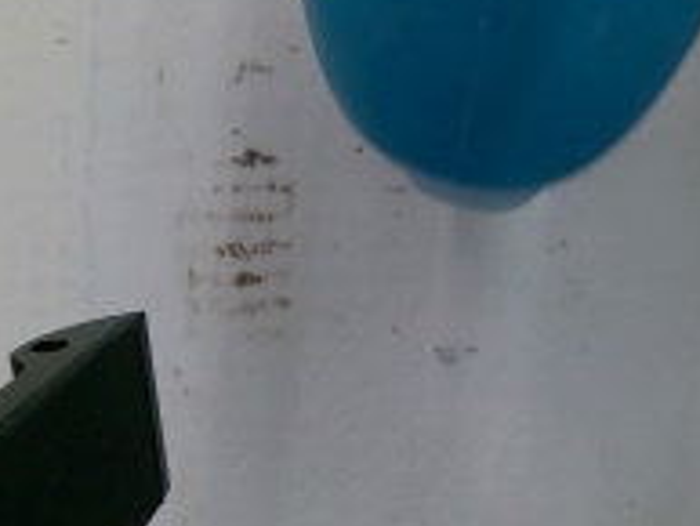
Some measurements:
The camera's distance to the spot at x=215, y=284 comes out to 311 millimetres.
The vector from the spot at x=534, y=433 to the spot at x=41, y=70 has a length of 232 millimetres.
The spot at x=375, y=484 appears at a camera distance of 299 millimetres.
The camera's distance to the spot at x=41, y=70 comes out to 323 millimetres.
